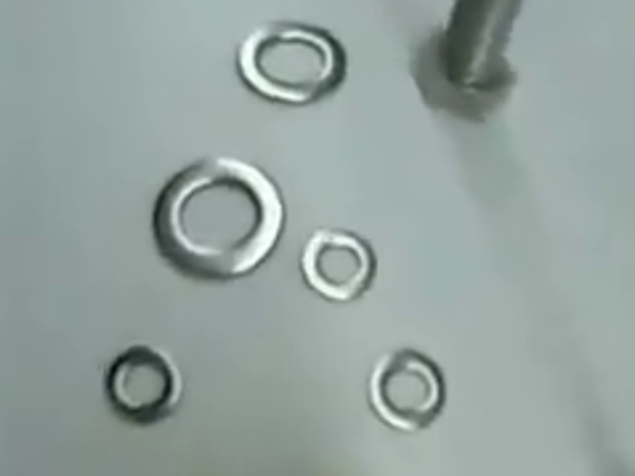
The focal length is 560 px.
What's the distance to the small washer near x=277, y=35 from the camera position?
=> 7.3 inches
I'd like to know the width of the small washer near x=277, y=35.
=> 1.4 inches
